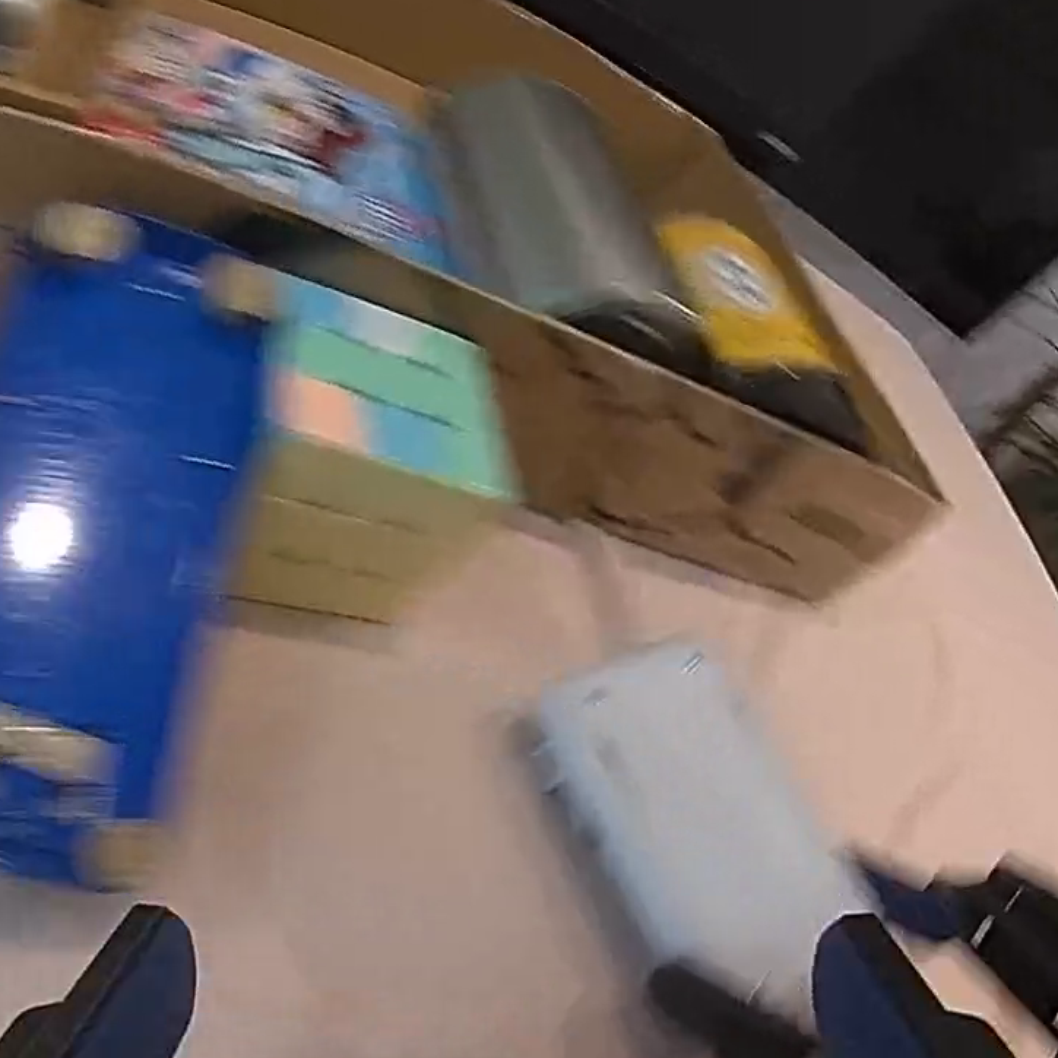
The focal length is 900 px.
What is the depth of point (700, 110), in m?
0.911
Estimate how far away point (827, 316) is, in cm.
42.5
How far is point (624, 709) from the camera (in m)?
0.245
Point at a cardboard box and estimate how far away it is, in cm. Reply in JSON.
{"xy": [385, 463], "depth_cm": 19.8}
